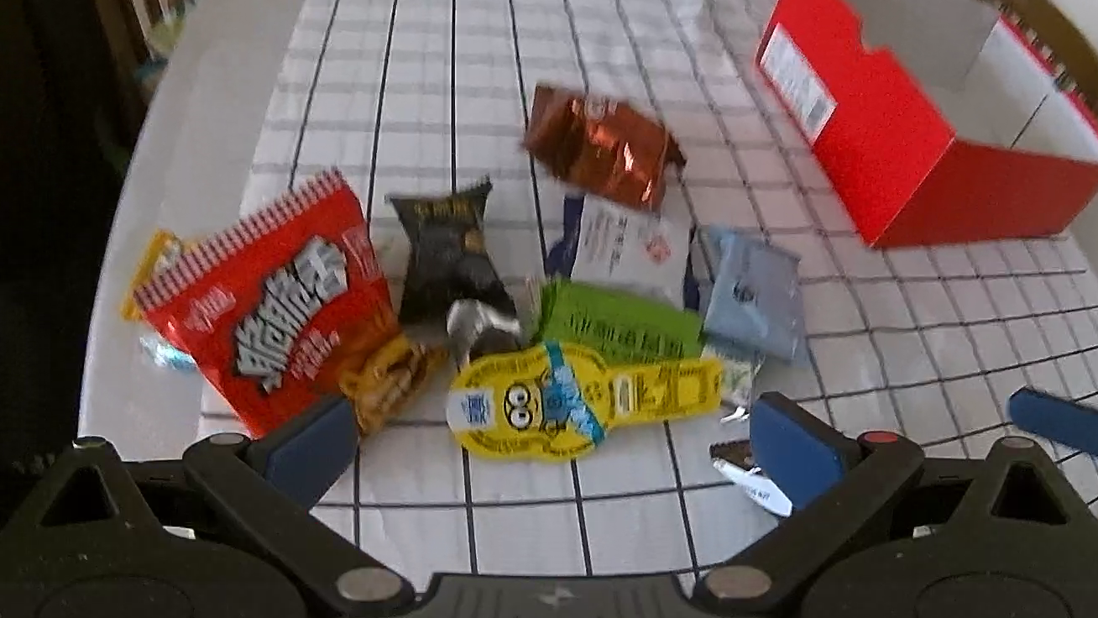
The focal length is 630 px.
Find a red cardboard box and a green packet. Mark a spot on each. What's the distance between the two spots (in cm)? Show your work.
Red cardboard box: at (941, 130), depth ~ 30.7 cm
Green packet: at (624, 327), depth ~ 29.0 cm
Gap in the image plane ~ 21.6 cm
Depth gap = 30.7 - 29.0 = 1.7 cm
Total distance = sqrt(gap in the image plane**2 + depth gap**2) = sqrt(21.6**2 + 1.7**2) = 21.7 cm
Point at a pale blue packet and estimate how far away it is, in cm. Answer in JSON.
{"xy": [755, 309], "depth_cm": 30.5}
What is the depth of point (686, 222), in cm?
36.7
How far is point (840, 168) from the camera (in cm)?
40.4
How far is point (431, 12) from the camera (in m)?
0.460
